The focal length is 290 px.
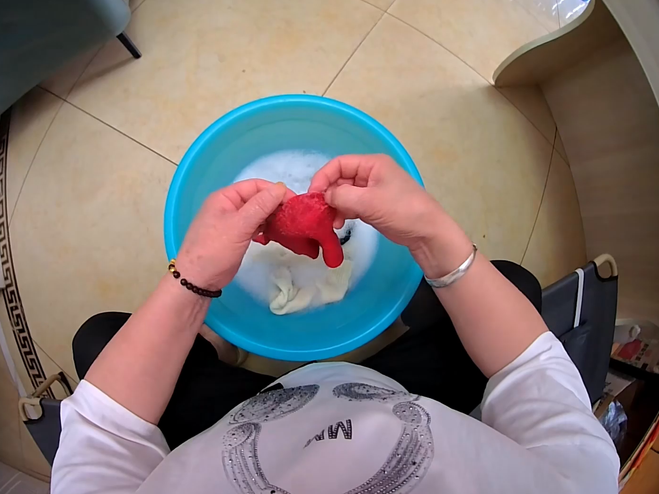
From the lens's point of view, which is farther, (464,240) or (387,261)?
(387,261)

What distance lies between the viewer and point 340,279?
488 millimetres

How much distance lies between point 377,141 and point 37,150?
1.09 metres

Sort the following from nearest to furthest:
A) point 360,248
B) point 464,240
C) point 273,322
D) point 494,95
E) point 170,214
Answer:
point 464,240
point 170,214
point 273,322
point 360,248
point 494,95

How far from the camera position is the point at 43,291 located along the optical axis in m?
0.57

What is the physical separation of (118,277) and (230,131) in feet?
1.87

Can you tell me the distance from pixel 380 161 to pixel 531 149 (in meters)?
0.94

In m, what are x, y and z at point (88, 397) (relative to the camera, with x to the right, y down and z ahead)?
(-0.217, 0.143, 0.173)

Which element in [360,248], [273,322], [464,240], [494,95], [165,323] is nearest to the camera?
[165,323]

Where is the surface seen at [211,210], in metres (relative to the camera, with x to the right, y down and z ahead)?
(-0.100, -0.031, 0.232)

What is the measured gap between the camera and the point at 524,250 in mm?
820

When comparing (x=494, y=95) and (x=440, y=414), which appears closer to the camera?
(x=440, y=414)

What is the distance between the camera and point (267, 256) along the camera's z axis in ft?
1.60

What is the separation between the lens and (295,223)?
0.871ft

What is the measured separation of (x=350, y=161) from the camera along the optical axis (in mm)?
256

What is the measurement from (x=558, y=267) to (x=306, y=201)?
3.676 feet

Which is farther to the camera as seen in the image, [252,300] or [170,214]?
[252,300]

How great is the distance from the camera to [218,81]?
2.224 feet

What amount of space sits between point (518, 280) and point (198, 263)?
0.39 m

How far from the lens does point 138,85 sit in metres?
0.64

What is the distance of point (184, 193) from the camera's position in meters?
0.35

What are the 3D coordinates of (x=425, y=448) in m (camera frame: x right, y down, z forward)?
(0.076, 0.150, 0.173)

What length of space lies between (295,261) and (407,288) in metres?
0.19
